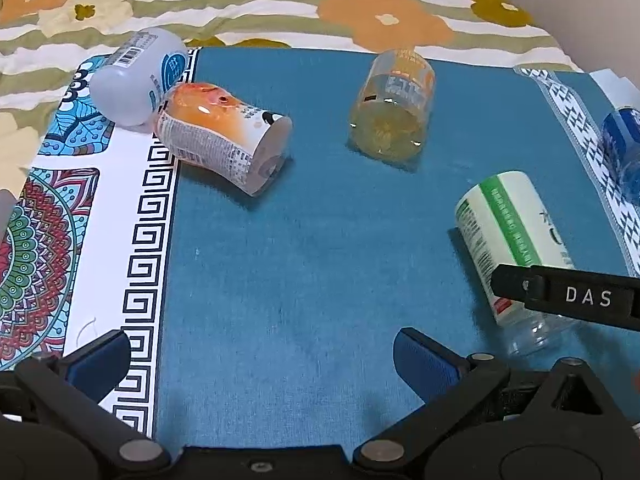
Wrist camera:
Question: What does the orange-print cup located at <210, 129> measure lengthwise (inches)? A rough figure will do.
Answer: 4 inches

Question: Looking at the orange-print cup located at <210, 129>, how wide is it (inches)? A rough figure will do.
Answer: 2 inches

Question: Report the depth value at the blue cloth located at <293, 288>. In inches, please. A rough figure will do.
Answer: 10 inches

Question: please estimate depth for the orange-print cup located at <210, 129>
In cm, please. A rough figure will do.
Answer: 26 centimeters

